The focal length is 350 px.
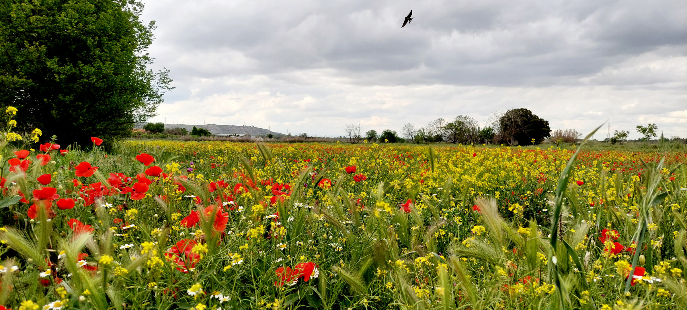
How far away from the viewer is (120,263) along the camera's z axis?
131 centimetres

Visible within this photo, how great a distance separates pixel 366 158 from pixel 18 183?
221 inches

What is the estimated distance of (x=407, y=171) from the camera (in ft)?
17.5

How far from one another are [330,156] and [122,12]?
1341 cm

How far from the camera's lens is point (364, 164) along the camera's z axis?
636 centimetres

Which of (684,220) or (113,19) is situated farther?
(113,19)

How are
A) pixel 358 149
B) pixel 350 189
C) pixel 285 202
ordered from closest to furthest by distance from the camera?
1. pixel 285 202
2. pixel 350 189
3. pixel 358 149

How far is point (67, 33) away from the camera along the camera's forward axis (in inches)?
473

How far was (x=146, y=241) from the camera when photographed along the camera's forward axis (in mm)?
1538

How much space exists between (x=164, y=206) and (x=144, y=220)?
42cm

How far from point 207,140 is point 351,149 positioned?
81.1ft

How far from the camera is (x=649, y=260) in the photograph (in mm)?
1392

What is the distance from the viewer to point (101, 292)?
1190mm

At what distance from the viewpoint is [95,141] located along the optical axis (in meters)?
3.77

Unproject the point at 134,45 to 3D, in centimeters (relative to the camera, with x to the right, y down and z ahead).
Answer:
(-949, -496, 1603)

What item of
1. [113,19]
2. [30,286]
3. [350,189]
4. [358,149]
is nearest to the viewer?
[30,286]

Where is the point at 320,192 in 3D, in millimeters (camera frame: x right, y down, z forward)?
(-188, 310, 2908)

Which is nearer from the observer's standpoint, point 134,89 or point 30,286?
point 30,286

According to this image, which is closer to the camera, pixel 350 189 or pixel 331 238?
pixel 331 238

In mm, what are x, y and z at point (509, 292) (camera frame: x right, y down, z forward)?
(578, 478, 1229)

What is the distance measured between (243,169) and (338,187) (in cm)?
128

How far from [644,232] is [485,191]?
9.76 ft

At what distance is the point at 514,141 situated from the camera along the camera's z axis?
45.5 m
